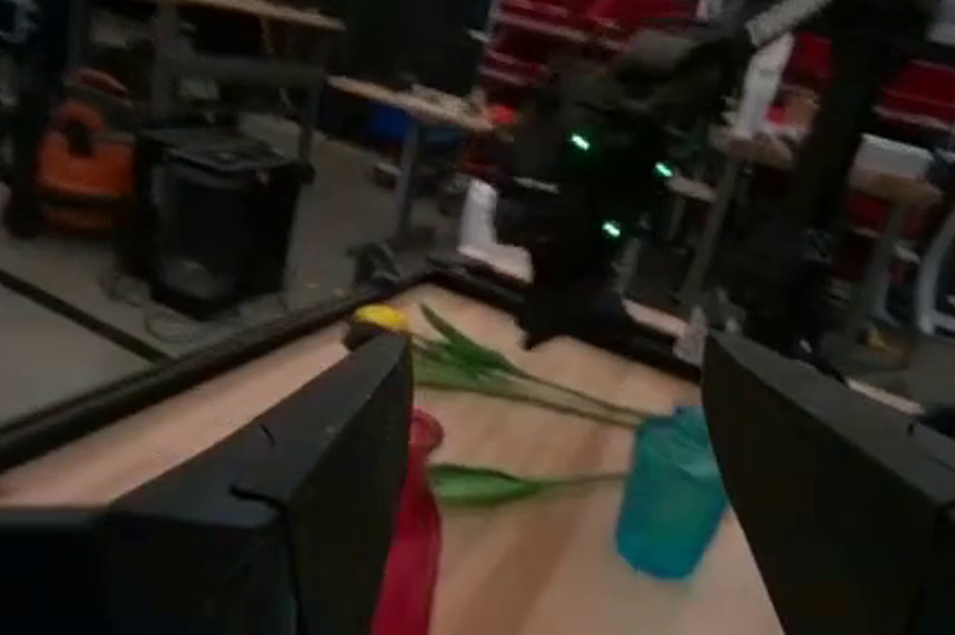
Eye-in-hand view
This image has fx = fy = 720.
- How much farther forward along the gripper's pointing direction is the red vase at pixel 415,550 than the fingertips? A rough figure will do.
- roughly 16 centimeters
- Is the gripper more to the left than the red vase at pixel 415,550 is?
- no
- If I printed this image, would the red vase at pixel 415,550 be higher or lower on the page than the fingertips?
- lower
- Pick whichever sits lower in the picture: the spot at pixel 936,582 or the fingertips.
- the spot at pixel 936,582
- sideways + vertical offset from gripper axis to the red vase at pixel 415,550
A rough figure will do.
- left: 5 centimeters, then down: 19 centimeters
